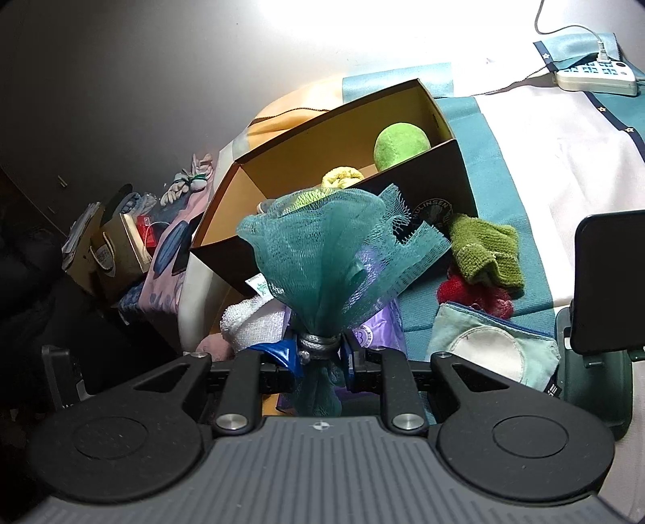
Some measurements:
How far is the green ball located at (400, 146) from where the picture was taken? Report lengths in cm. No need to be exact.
About 33 centimeters
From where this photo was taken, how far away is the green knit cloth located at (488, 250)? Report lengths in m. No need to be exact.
About 0.23 meters
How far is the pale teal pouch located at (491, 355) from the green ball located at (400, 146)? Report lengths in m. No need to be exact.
About 0.25 meters
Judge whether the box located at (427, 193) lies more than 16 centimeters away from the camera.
Yes
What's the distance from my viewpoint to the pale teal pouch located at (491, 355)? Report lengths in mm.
About 194 millimeters
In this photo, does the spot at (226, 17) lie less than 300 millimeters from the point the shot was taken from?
No
